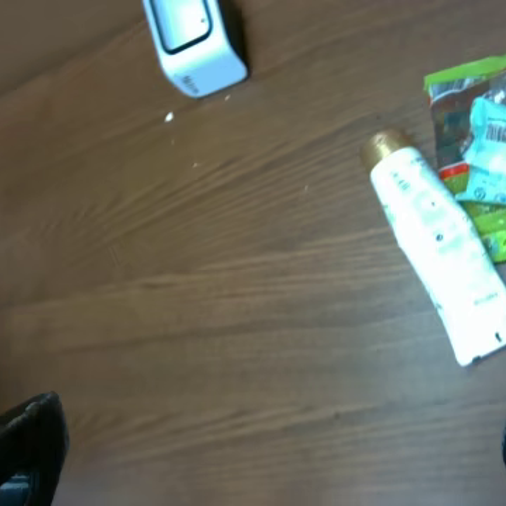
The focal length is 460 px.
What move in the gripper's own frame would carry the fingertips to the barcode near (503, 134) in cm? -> right: 16.4 centimeters; up: 1.0 centimeters; forward: 27.7 centimeters
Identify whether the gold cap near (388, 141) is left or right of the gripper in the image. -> right
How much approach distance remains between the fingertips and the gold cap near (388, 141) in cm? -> around 34.2 centimeters
